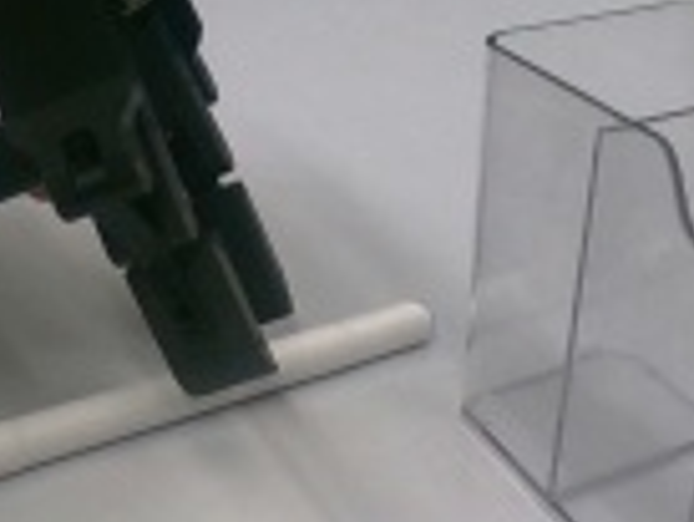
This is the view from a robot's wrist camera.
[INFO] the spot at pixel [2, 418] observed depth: 279 millimeters
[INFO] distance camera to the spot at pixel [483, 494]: 263 millimeters
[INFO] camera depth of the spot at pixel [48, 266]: 346 millimeters
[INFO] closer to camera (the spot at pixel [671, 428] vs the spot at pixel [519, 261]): The spot at pixel [671, 428]
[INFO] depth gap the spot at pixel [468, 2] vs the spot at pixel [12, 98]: 373 millimeters
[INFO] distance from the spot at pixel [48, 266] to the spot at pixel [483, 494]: 162 millimeters
